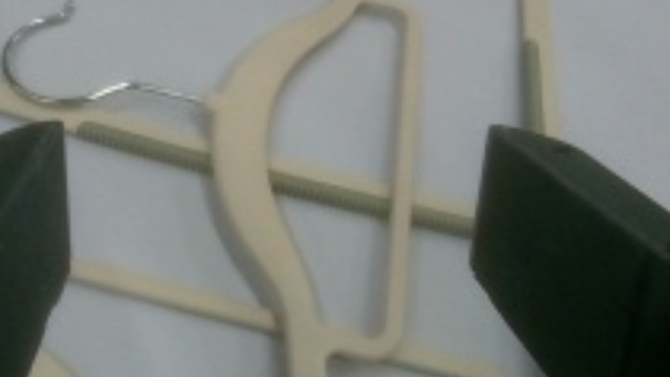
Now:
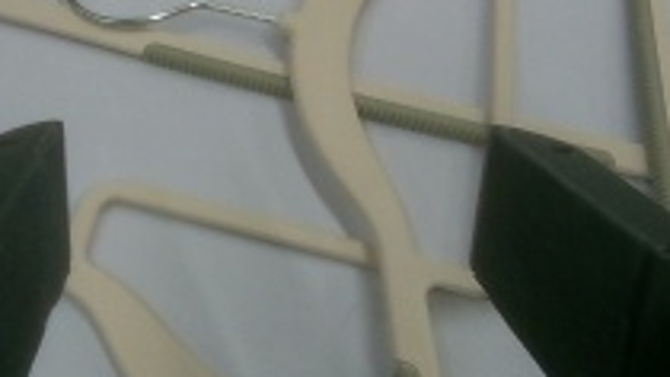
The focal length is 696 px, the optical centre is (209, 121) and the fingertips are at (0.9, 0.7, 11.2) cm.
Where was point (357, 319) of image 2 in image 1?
out of view
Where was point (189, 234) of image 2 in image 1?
[112, 304]
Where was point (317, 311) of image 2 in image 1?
out of view
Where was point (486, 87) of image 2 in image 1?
[391, 164]
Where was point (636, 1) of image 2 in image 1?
[529, 83]
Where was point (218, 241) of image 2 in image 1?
[139, 310]
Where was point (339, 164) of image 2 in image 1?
[253, 236]
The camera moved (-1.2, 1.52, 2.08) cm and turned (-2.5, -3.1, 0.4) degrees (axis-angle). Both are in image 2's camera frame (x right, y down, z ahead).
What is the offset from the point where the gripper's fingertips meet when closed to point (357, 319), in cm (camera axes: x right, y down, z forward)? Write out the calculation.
Same point in image 1: out of view, so can't triangulate
Estimated depth ≈ 18.5 cm
Right of the camera = (x - centre x) × depth / focal length = (357 - 209) × 18.5 / 696 = 3.9 cm
Down from the camera = (y - centre y) × depth / focal length = (319 - 121) × 18.5 / 696 = 5.3 cm
From the fingertips = (right, down, depth) - fingertips = (3.9, 5.3, 18.5) - (0.9, 0.7, 11.2) = (3.0, 4.6, 7.3) cm
Would closing now pinch that exact spot? no
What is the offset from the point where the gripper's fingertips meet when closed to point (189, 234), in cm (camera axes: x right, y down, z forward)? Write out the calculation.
Same point in image 1: (112, 304)
Lens distortion: small
Corrected for the turn = (112, 304) rotated by (2.5, 3.1, -0.4) degrees = (152, 271)
Parallax in x = 152 - 189 = -37 px
Pixels from centre = 152 - 209 = -57 px
Depth = (focal length × move right - pixels from centre × move ahead) / parallax = (696 × (-1.2) - (-57) × 2.08) / (-37) = (-835.2 - (-118.56)) / (-37) = -716.64 / (-37) = 19.4 cm
Right of the camera = (x - centre x) × depth / focal length = (189 - 209) × 19.4 / 696 = -0.6 cm
Down from the camera = (y - centre y) × depth / focal length = (234 - 121) × 19.4 / 696 = 3.1 cm
From the fingertips = (right, down, depth) - fingertips = (-0.6, 3.1, 19.4) - (0.9, 0.7, 11.2) = (-1.5, 2.4, 8.2) cm
Would closing now pinch that exact spot? no
